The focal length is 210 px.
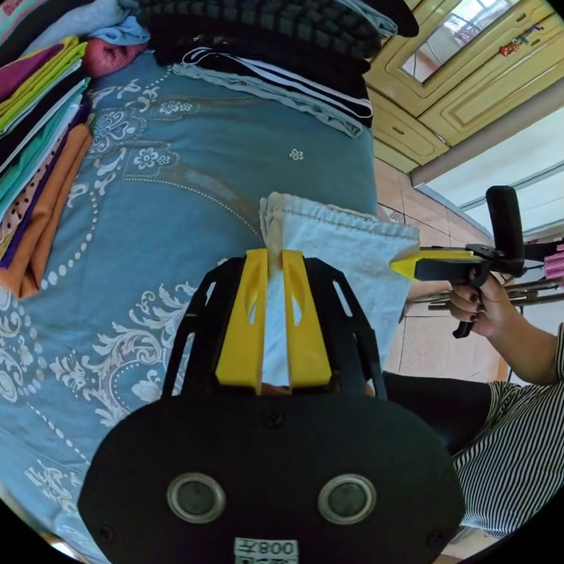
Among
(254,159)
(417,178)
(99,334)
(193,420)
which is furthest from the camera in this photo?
(417,178)

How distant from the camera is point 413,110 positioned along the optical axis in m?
0.890

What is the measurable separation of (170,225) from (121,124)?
0.921 ft

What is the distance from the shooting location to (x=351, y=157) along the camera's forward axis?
0.445m

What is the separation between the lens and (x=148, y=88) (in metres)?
0.295

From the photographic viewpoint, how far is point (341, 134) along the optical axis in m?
0.443

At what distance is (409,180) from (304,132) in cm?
177.6

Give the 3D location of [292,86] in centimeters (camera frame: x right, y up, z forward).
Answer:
(2.9, 44.5, 35.0)

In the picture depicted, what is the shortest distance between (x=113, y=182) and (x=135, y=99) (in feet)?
0.767

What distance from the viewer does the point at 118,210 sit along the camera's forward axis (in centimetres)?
28.7

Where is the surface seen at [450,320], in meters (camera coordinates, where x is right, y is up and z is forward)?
(1.669, -0.424, 1.679)

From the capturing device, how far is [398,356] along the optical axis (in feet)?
4.463

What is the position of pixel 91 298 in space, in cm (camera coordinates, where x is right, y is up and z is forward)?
(-32.3, -3.9, 26.7)

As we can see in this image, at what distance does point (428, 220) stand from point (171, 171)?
2.138m

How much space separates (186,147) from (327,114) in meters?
0.355

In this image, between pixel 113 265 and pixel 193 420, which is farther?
pixel 113 265

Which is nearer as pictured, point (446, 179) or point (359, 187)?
point (359, 187)

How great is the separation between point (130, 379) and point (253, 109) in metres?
0.607

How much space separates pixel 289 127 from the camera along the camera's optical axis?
0.399m

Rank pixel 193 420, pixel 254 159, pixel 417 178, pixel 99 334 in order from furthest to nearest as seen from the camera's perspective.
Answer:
pixel 417 178
pixel 254 159
pixel 99 334
pixel 193 420

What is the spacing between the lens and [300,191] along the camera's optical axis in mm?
395

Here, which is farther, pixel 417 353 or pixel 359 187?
pixel 417 353

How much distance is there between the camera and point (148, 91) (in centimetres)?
29.5
